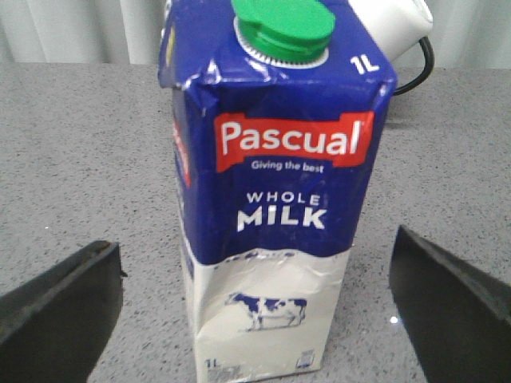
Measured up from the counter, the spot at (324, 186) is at 15 centimetres.
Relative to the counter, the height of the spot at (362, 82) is 19 centimetres.
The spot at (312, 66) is 19 centimetres above the counter.
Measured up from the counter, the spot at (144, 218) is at 0 centimetres.
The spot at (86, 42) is 3 centimetres above the counter.
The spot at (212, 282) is 10 centimetres above the counter.
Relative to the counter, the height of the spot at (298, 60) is 19 centimetres.
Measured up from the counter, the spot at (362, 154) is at 16 centimetres.
